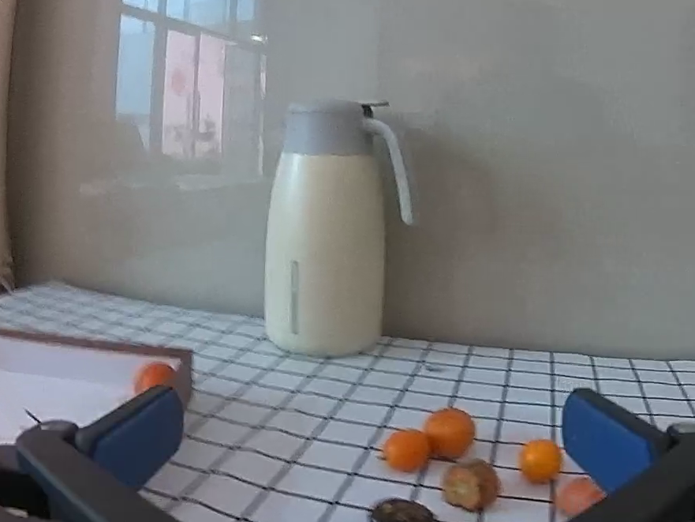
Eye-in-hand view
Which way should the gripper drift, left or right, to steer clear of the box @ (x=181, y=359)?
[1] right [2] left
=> 1
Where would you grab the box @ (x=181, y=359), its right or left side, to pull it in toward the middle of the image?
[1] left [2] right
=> 2
